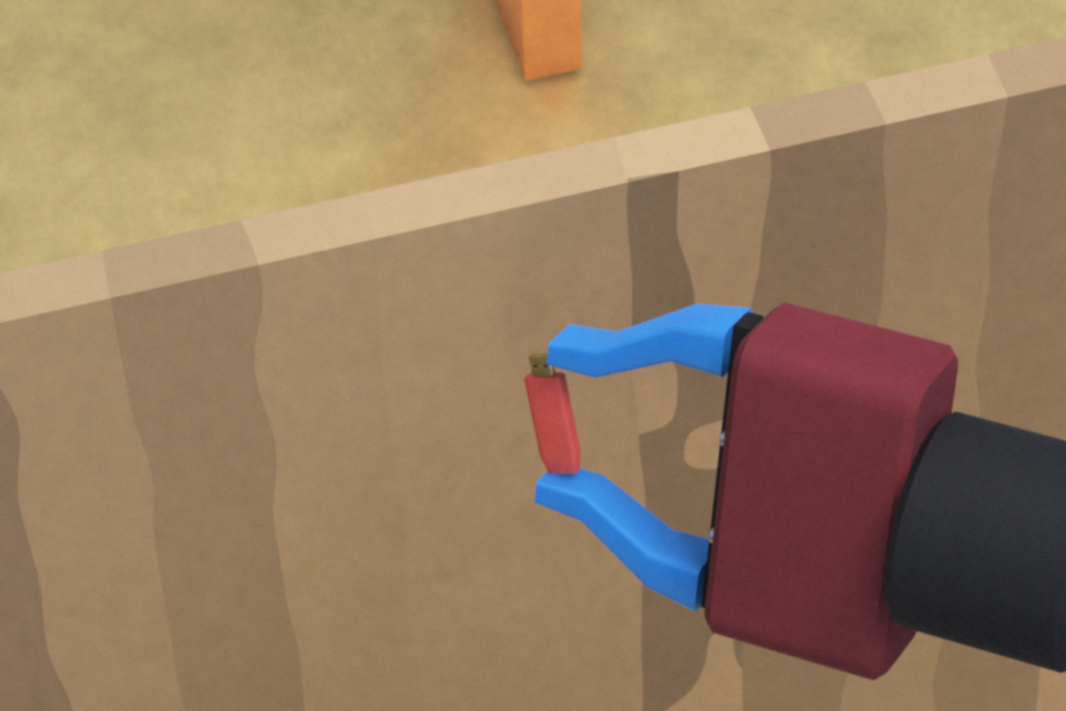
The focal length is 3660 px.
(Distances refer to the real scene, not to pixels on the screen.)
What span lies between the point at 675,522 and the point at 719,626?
7.82 inches

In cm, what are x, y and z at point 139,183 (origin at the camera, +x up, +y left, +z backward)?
(11.9, 27.3, -253.7)

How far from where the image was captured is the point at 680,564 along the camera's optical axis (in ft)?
3.797

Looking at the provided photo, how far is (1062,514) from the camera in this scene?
1.079m

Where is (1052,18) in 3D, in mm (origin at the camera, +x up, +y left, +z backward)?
(240, -371, -2613)

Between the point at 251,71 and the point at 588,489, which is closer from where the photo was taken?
the point at 588,489

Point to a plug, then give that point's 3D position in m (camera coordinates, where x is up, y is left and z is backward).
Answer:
(552, 417), at (-0.020, -0.006, -1.166)

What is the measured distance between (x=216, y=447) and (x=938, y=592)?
10.68 inches

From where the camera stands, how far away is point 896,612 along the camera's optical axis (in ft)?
3.636

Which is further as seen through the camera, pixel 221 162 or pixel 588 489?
pixel 221 162

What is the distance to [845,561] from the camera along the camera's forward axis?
1.117 m

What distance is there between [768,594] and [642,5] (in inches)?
60.31

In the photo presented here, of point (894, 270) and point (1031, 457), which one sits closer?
point (1031, 457)

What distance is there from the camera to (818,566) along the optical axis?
44.17 inches

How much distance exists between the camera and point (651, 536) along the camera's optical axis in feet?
3.832

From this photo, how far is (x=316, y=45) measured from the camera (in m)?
2.613

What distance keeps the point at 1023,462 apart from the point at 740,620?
10.8 centimetres

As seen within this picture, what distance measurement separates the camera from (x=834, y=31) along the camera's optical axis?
8.564 feet
